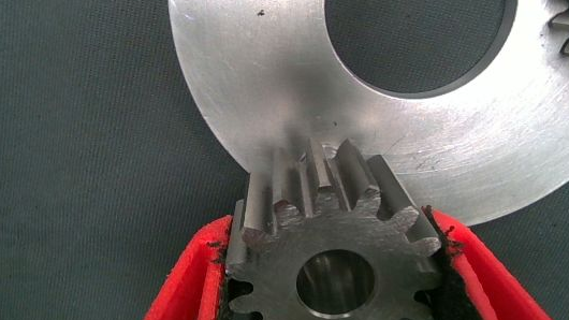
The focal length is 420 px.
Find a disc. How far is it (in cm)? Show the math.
Location: (267, 66)
Edges: (175, 43), (562, 43)
Span in the image = 562 - 175 = 387 px
True span ≈ 10.4 cm
Depth = focal length · true span / span in the image = 420 · 10.4 / 387 = 11.3 cm
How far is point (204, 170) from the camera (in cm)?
13.4
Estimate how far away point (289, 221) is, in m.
0.074
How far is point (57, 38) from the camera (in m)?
0.125
